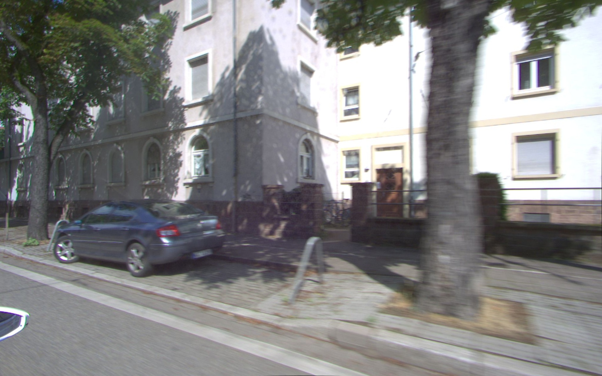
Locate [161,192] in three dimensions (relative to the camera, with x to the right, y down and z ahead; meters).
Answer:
(-6.07, -0.05, 13.41)

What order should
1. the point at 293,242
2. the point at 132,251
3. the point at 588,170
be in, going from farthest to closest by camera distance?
the point at 588,170 > the point at 293,242 > the point at 132,251

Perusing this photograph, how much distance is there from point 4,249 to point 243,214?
6.86 m

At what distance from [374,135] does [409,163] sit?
212 cm

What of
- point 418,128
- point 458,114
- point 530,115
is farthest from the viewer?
point 418,128

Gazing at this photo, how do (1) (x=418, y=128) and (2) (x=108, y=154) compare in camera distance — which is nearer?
(1) (x=418, y=128)

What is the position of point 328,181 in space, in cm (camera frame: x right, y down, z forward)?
(126, -54, 1452)

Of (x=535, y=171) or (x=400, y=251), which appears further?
(x=535, y=171)

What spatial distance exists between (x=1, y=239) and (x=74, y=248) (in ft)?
21.7

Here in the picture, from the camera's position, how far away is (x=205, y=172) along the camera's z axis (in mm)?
12350

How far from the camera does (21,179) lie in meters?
22.0

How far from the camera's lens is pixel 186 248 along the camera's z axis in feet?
19.5

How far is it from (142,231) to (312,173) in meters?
8.49

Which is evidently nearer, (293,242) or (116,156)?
(293,242)

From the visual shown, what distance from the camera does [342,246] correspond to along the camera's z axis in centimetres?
818

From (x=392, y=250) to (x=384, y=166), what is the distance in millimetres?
7236

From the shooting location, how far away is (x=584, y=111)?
1065 centimetres

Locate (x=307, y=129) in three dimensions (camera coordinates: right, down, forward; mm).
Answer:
(238, -2552, 12756)

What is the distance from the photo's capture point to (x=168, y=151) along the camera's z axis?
13.2 metres

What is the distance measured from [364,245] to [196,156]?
25.8 feet

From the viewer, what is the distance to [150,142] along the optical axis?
45.2ft

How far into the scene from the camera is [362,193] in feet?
28.0

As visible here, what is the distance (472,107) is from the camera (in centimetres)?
335
